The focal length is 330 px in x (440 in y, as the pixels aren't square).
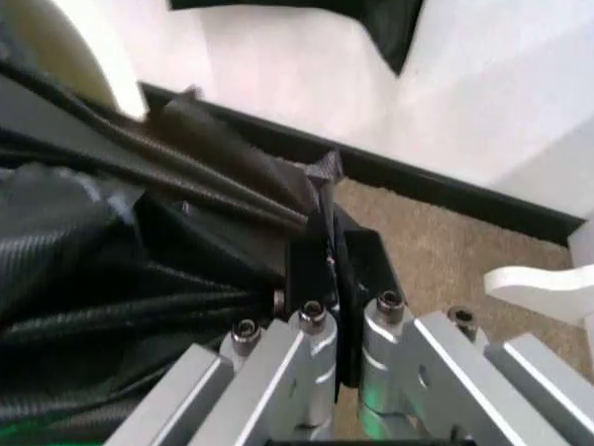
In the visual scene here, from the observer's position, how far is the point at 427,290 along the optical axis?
19.55 inches

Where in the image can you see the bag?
[225,192]

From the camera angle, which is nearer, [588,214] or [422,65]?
[422,65]

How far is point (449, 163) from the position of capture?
1.676 feet

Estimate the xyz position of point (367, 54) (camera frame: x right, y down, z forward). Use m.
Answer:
(0.091, -0.164, 0.427)

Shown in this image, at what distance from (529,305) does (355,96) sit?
1.148ft

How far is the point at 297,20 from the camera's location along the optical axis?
41.8 centimetres

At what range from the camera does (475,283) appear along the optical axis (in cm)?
51.2

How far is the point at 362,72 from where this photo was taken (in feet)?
1.46

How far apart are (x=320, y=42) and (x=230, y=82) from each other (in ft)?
0.50

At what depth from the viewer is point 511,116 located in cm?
43.7

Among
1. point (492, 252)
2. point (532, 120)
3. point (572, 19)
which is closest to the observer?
point (572, 19)

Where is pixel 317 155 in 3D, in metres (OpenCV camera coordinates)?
(0.035, -0.085, 0.556)

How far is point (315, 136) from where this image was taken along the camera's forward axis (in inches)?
21.15

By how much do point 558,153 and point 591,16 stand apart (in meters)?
0.15

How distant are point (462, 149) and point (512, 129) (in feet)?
0.21

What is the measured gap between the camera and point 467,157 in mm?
496

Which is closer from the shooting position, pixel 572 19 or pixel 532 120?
pixel 572 19
